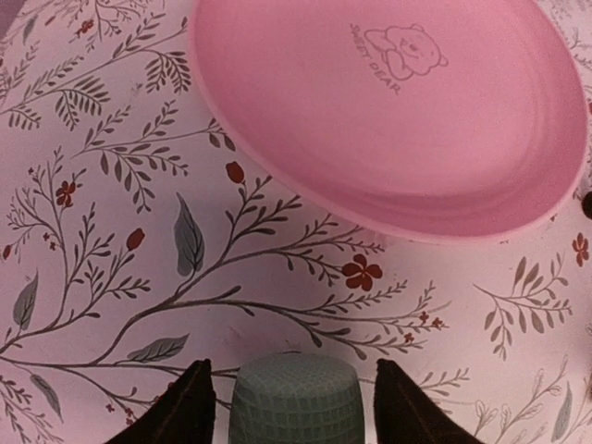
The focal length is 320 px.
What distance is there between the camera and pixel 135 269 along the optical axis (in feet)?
0.385

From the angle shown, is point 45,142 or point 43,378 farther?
point 45,142

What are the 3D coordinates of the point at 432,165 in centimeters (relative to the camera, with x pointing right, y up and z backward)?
(5.8, 2.2, -12.2)

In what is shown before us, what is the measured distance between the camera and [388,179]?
0.121 metres

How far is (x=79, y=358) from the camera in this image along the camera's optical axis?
10.9 cm

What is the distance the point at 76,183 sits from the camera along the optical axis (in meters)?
0.125

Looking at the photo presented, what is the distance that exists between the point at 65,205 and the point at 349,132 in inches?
5.27

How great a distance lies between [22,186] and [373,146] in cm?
17.7

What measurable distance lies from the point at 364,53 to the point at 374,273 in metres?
0.100

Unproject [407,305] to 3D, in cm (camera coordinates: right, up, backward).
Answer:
(4.5, -3.4, -11.5)

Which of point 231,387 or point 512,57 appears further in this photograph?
point 512,57

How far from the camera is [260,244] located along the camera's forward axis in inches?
4.72

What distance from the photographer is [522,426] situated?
0.102 m

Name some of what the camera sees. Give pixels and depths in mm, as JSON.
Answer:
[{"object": "pink plate", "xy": [389, 119], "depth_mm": 126}, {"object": "table", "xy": [112, 231], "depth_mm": 120}, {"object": "mint-green toy microphone", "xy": [294, 400], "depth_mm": 79}]

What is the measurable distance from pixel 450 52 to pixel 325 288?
5.24 inches

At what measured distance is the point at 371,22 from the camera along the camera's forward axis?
0.448ft

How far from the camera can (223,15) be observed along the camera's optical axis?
124mm
